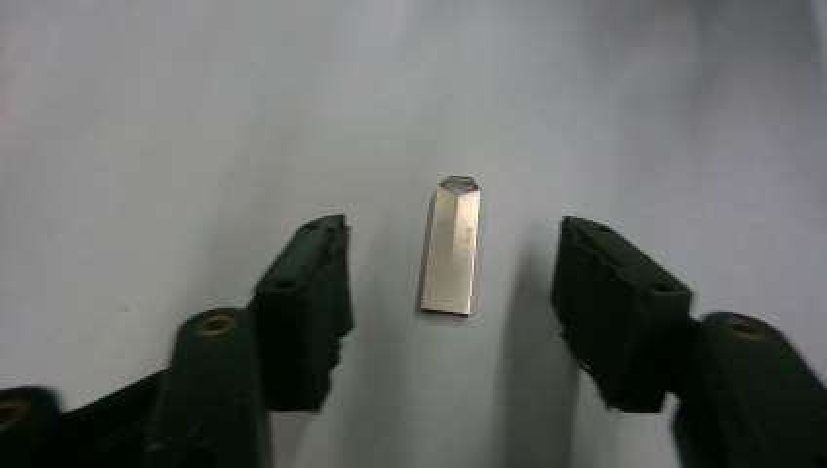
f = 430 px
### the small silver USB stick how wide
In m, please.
Approx. 0.014 metres

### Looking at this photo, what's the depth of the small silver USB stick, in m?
Approx. 0.114 metres

